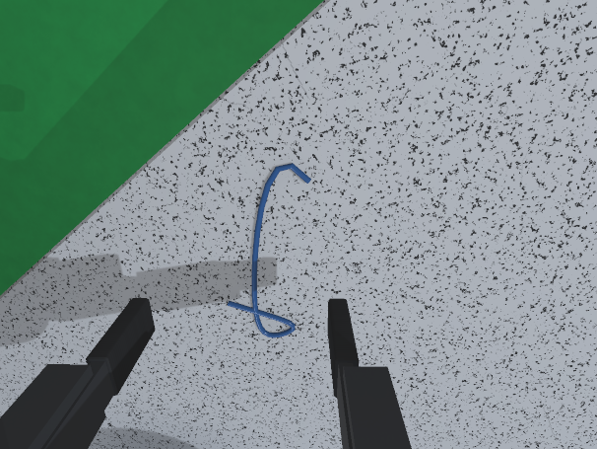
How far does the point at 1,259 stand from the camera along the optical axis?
1.353 metres

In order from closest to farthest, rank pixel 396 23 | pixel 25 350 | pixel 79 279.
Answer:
pixel 396 23 < pixel 79 279 < pixel 25 350

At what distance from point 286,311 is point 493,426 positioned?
0.188 meters

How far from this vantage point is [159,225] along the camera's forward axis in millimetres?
215

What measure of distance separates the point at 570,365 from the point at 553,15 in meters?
0.219

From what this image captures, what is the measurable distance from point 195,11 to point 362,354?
3.358 feet

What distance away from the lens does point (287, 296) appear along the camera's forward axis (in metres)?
0.231

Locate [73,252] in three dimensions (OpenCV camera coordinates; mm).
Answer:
(-148, 18, 228)

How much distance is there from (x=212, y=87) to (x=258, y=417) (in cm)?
95.9

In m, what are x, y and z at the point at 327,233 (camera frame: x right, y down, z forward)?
(0.017, 0.005, 0.209)

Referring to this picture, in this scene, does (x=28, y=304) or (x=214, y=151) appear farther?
(x=28, y=304)

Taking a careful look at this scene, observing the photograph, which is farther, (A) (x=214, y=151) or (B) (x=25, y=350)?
(B) (x=25, y=350)

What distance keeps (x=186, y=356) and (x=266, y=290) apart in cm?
8.9

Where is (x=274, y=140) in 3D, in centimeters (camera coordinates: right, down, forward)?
(-1.3, -4.5, 18.8)

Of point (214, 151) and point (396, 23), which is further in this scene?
point (214, 151)

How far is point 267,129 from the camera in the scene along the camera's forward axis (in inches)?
7.30

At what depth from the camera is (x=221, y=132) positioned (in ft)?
0.616

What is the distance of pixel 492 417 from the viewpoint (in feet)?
0.875

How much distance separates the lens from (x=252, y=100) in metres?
0.180

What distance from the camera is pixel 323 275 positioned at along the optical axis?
0.222 meters

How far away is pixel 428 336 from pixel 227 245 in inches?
5.80

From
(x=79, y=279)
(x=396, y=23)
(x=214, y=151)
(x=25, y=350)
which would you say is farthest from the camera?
(x=25, y=350)

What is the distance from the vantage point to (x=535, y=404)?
25.8 centimetres
